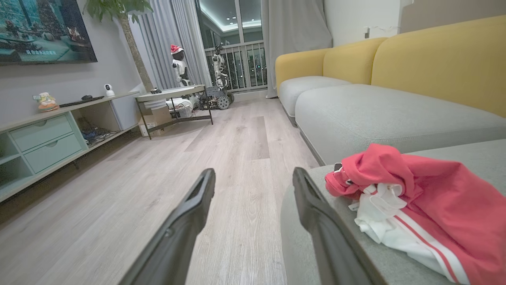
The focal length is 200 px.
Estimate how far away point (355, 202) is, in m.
0.326
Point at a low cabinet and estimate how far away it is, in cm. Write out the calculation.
Location: (43, 138)
Opposite edges: (49, 111), (75, 158)
Size in pixels = √((75 - 49)² + (158 - 111)²) = 54 px
Physical size ≈ 37.6 cm
Depth = focal length · physical size / size in pixels = 200 · 37.6 / 54 = 139.3 cm
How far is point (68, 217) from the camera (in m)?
1.046
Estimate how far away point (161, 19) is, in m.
3.111
